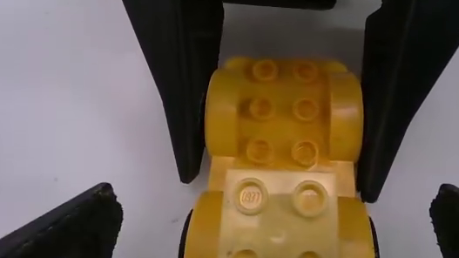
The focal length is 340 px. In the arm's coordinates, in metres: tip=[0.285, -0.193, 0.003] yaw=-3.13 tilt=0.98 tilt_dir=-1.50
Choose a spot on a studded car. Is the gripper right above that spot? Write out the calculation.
Studded car: pixel (280, 200)
Going straight down, the gripper lands at: (274, 203)
Error right in the image ≈ 0.002 m
Error up in the image ≈ 0.001 m
Image right, in the arm's axes = (cos(yaw), sin(yaw)) = (cos(-3.13), sin(-3.13)) = (-1.000, -0.012)
Image up, in the arm's axes = (-sin(yaw), cos(yaw)) = (0.012, -1.000)
Move = error right × image right + error up × image up = 0.002 × (-1.000, -0.012) + 0.001 × (0.012, -1.000) = (-0.002, -0.001) m
Goal = tip + move = (0.285, -0.193) + (-0.002, -0.001) = (0.283, -0.194) m
Length of the move = √((-0.002)² + (-0.001)²) = 0.002 m
Lined up (within 0.02 m)? 0.002 < 0.02, so yes
